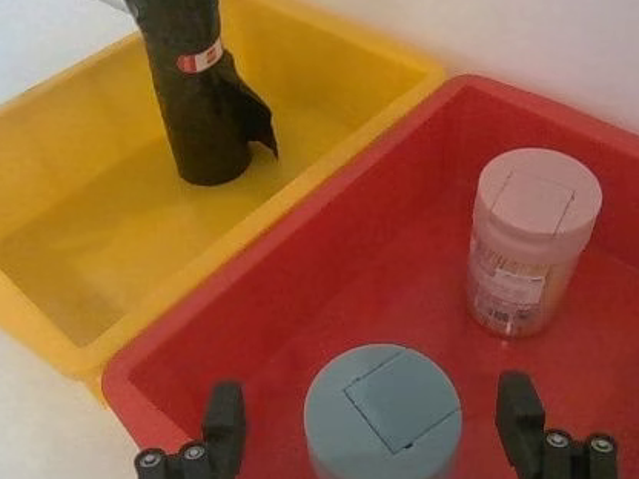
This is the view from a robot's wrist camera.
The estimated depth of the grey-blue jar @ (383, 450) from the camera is 17.6 centimetres.
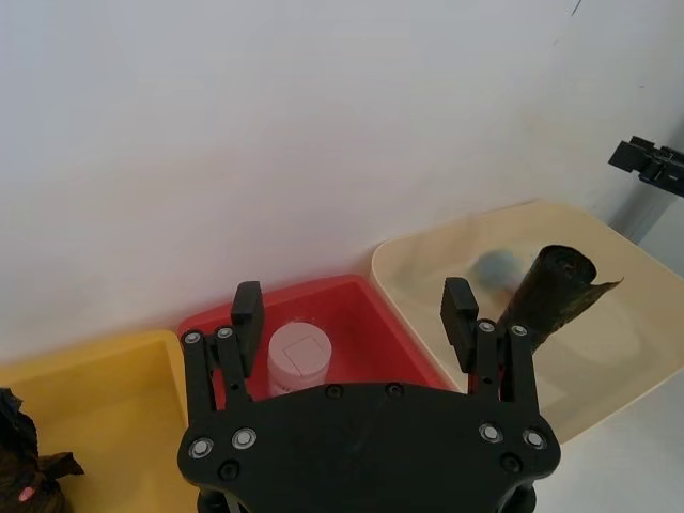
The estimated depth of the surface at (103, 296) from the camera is 29.4 centimetres.
